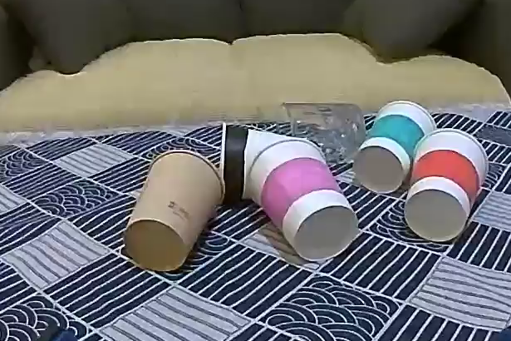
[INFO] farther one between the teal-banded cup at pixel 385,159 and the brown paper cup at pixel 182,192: The teal-banded cup
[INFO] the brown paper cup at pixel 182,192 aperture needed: 5.5 centimetres
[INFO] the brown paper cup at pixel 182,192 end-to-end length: 10.4 centimetres
